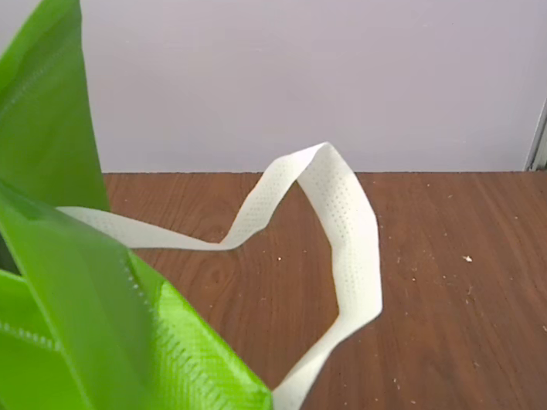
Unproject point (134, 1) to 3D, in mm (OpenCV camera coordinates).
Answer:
(-161, -213, 610)

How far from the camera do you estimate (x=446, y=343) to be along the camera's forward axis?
0.419 meters

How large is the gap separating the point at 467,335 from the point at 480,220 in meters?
0.171

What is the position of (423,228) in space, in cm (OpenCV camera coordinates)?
(15.4, 2.6, 55.7)

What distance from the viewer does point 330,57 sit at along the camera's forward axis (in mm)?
640

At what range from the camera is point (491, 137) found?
684mm

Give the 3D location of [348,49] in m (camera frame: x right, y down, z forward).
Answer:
(0.085, -0.163, 0.637)

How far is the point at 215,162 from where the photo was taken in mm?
699

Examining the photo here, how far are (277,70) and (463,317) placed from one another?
1.139ft

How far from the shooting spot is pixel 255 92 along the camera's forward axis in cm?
65.9

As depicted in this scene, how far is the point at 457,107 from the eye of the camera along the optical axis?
0.667m

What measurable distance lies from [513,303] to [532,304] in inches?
0.60

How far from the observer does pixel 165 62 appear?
2.108 feet

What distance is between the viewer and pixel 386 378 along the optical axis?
0.389 m

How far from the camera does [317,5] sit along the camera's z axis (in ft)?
2.015
